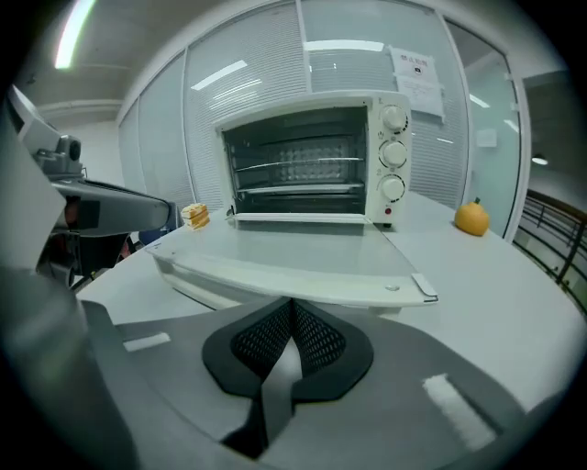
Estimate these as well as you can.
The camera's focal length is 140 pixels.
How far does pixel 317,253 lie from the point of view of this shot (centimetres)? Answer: 20.8 centimetres.
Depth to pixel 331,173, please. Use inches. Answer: 17.9 inches.
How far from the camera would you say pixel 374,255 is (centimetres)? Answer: 18.8 centimetres.
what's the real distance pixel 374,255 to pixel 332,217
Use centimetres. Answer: 11.5 centimetres.
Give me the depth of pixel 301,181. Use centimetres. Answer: 49.0 centimetres.
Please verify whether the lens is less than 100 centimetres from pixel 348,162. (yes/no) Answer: Yes.
